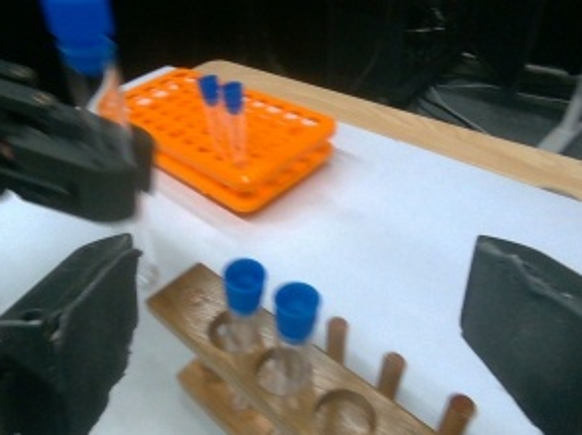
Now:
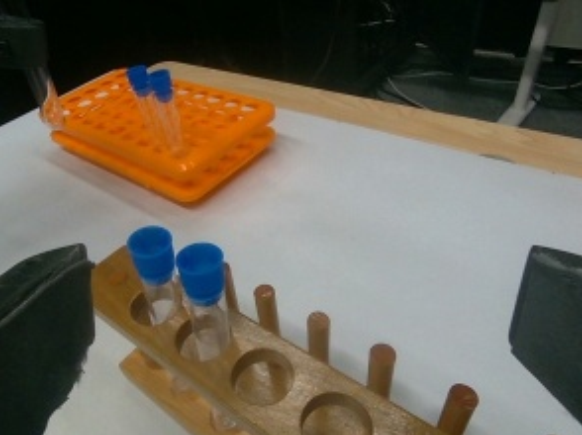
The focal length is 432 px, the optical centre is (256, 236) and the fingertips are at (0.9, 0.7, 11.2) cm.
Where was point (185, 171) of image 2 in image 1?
[246, 182]
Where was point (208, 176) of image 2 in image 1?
[266, 188]
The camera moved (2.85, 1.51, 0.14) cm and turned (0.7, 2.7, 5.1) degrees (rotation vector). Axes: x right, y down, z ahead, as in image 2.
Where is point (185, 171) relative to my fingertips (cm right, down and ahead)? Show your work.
Match in image 1: (246, 182)
Lens distortion: small
Corrected for the turn = (246, 182) rotated by (-0.7, -2.7, -5.1) degrees = (221, 189)
Disparity in x = 221 − 185 = 36 px
Pixels from centre = 221 − 256 = -35 px
Depth = (focal length × move right − pixels from centre × move ahead) / disparity = (432 × 2.85 − (-35) × 0.14) / 36 = (1231.2 − (-4.9)) / 36 = 1236.1 / 36 = 34.3 cm
Right of the camera = (x − centre x) × depth / focal length = (185 − 256) × 34.3 / 432 = -5.6 cm
Down from the camera = (y − centre y) × depth / focal length = (171 − 236) × 34.3 / 432 = -5.2 cm
From the fingertips = (right, down, depth) − fingertips = (-5.6, -5.2, 34.3) − (0.9, 0.7, 11.2) = (-6.5, -5.9, 23.1) cm
Between the fingers? no
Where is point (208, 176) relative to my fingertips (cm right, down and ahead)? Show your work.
Match in image 1: (266, 188)
Lens distortion: small
Corrected for the turn = (266, 188) rotated by (-0.7, -2.7, -5.1) degrees = (242, 194)
Disparity in x = 242 − 208 = 34 px
Pixels from centre = 242 − 256 = -14 px
Depth = (focal length × move right − pixels from centre × move ahead) / disparity = (432 × 2.85 − (-14) × 0.14) / 34 = (1231.2 − (-1.96)) / 34 = 1233.16 / 34 = 36.3 cm
Right of the camera = (x − centre x) × depth / focal length = (208 − 256) × 36.3 / 432 = -4.0 cm
Down from the camera = (y − centre y) × depth / focal length = (176 − 236) × 36.3 / 432 = -5.0 cm
From the fingertips = (right, down, depth) − fingertips = (-4.0, -5.0, 36.3) − (0.9, 0.7, 11.2) = (-4.9, -5.7, 25.1) cm
Between the fingers? no
